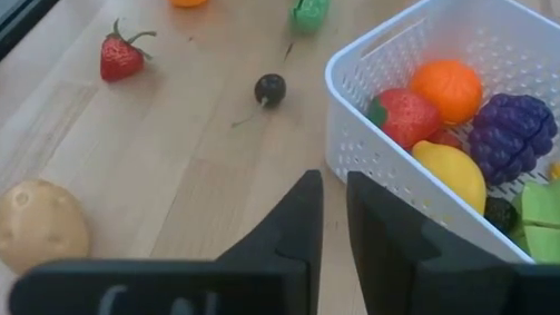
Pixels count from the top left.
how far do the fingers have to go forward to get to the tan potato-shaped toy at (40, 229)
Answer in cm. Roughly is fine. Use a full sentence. The remaining forward travel before the fingers are even with the tan potato-shaped toy at (40, 229) is 6 centimetres.
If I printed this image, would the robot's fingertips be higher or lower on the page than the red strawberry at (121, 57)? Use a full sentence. In the image, the robot's fingertips appear lower than the red strawberry at (121, 57).
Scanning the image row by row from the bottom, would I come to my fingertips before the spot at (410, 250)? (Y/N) N.
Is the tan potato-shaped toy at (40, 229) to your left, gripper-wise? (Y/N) Y
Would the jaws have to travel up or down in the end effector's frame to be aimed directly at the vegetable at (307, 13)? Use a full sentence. In the gripper frame, pointing straight at the vegetable at (307, 13) requires the gripper to move up.
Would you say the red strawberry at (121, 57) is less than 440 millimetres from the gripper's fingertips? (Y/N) Y
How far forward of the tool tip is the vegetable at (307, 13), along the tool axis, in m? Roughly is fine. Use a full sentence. Measured along the approach axis, the fingertips are short of the vegetable at (307, 13) by 0.23 metres.
